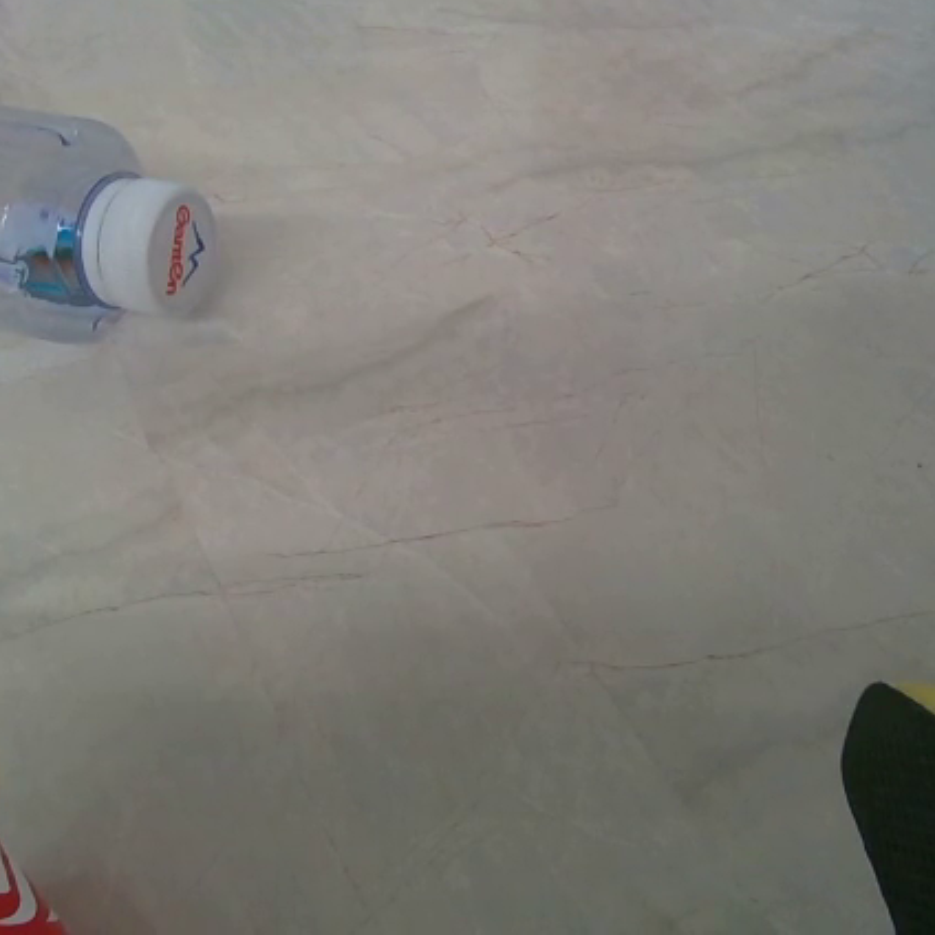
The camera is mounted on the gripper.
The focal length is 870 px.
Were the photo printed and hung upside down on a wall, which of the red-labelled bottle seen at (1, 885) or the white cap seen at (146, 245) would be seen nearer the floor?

the white cap

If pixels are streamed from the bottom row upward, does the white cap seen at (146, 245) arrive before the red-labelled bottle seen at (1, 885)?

no

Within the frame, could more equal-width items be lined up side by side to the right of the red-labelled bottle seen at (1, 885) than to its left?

yes

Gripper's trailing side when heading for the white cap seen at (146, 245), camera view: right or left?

right

